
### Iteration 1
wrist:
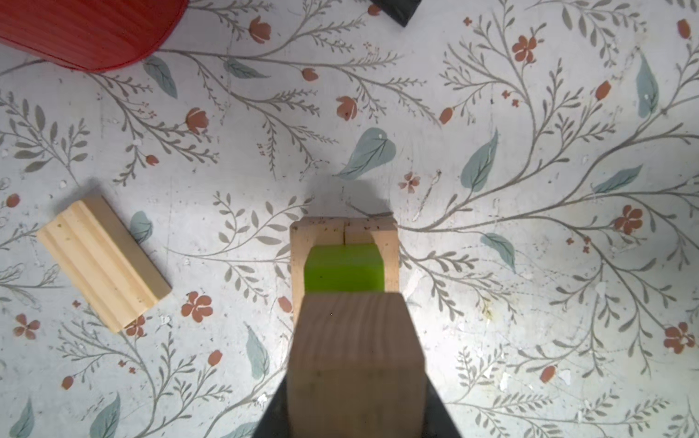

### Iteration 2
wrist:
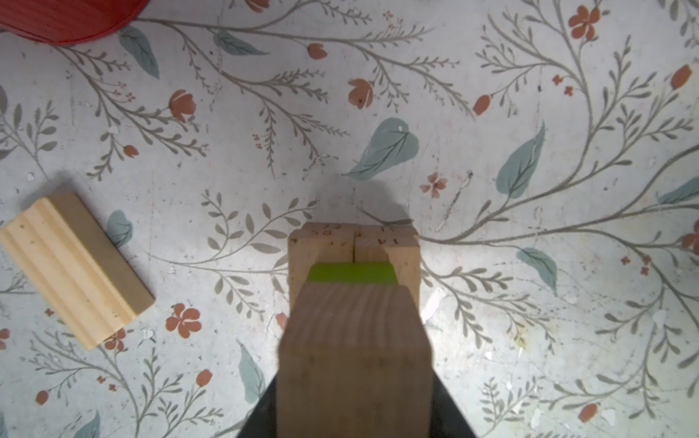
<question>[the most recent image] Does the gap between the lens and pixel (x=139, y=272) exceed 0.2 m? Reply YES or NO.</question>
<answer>NO</answer>
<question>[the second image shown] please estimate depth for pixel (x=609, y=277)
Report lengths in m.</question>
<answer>Pixel (x=609, y=277) sits about 0.146 m away.</answer>
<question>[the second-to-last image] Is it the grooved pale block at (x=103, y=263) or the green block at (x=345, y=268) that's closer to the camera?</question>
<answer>The green block, by the look of it.</answer>
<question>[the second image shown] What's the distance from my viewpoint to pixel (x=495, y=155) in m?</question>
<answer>Estimated at 0.137 m.</answer>
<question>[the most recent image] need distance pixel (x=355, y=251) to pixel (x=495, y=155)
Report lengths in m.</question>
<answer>Around 0.076 m.</answer>
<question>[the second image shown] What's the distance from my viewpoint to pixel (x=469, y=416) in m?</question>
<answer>Roughly 0.162 m from the viewpoint.</answer>
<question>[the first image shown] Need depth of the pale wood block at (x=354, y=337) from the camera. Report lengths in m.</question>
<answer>About 0.073 m from the camera.</answer>
